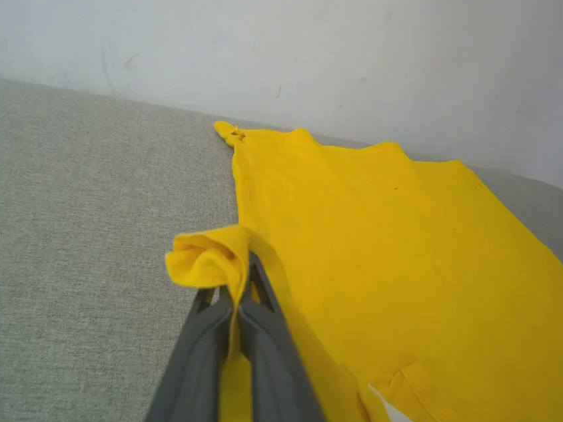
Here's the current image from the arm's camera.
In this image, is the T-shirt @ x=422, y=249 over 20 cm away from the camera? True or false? true
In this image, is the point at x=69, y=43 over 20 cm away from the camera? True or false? true
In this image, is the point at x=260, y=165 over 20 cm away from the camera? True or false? true
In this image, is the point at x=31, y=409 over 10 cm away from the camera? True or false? true
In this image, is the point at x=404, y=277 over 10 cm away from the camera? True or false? true
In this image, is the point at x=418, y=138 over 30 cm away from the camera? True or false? true
